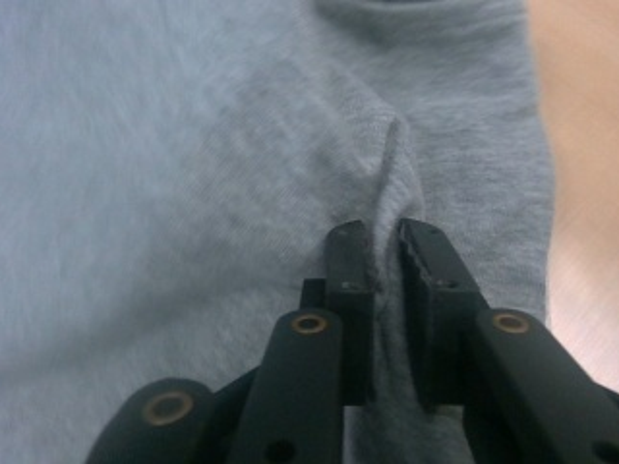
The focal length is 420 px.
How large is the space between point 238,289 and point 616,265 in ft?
0.332

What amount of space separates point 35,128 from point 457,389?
143mm

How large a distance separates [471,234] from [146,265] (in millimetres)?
80

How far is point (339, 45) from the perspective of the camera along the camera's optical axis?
13.3 centimetres

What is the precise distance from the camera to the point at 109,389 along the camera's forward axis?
0.101 metres

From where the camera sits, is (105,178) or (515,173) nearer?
(515,173)

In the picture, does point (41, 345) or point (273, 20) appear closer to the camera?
point (41, 345)

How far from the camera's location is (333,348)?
6.4 cm

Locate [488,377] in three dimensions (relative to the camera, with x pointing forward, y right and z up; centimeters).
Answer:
(6.1, 2.7, -2.2)

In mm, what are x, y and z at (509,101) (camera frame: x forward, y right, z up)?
(110, 55, 36)

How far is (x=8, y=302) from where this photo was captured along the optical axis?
0.373 ft

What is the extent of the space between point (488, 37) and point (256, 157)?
0.077 m

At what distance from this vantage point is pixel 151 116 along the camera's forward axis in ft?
0.430

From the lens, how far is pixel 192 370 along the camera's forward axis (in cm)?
9.8

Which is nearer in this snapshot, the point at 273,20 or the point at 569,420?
the point at 569,420

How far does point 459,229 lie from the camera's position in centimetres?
9.7

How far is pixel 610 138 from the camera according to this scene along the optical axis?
118mm
